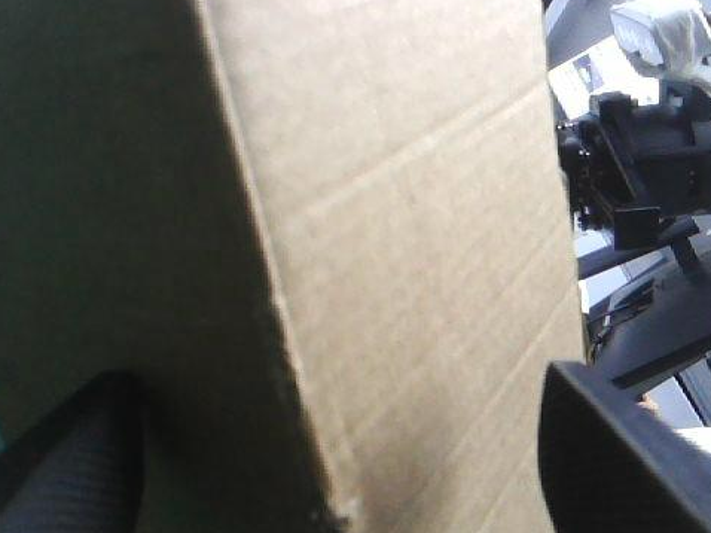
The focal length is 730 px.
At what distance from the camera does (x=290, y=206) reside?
0.319ft

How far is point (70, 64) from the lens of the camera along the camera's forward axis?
9.7 cm

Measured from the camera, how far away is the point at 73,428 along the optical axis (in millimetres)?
95

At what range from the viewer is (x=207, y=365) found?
10.7 centimetres

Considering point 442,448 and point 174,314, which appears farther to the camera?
point 442,448

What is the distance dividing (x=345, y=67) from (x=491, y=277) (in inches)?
2.37

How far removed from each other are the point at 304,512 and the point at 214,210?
46 mm

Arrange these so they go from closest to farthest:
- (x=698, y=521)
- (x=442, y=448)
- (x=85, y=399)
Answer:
(x=698, y=521)
(x=85, y=399)
(x=442, y=448)

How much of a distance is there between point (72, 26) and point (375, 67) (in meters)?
0.044

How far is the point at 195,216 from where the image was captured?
96 mm

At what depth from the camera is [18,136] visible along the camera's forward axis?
0.111 metres

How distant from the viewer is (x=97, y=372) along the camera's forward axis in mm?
125

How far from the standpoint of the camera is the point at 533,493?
0.548ft

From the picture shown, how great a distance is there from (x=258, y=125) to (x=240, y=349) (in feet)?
0.102

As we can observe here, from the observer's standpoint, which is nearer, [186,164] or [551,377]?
[186,164]

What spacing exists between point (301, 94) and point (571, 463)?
0.211 ft

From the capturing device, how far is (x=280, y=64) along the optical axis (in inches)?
3.71

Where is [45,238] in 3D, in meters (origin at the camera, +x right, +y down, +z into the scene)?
(-0.050, -0.004, 0.118)

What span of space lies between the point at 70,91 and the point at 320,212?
0.125ft

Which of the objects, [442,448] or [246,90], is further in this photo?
[442,448]

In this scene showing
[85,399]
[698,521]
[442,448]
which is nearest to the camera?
[698,521]

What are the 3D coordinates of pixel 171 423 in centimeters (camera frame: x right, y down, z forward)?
(-2.9, 2.5, 11.8)

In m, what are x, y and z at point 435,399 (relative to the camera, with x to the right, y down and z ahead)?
(0.014, 0.023, 0.131)
